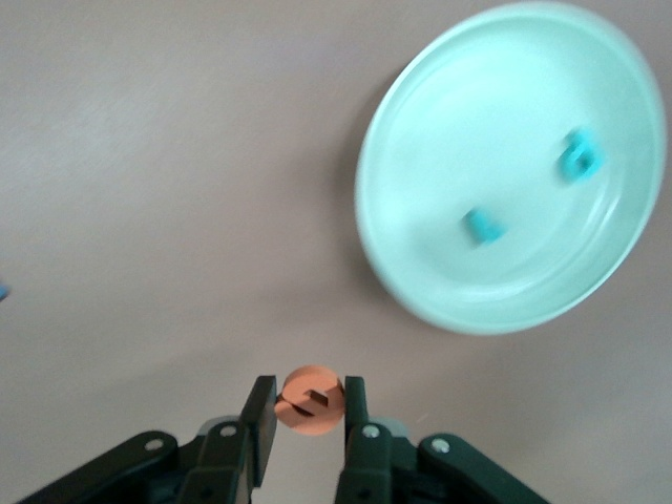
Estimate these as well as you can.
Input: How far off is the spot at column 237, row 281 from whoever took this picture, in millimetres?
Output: 277 millimetres
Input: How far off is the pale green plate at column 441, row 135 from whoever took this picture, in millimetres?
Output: 261 millimetres
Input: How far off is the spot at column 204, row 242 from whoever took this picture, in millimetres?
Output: 267 millimetres
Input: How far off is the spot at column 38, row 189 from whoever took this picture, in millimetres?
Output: 247 millimetres
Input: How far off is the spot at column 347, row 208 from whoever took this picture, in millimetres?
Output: 271 millimetres
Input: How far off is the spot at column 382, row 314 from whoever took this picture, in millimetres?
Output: 296 millimetres
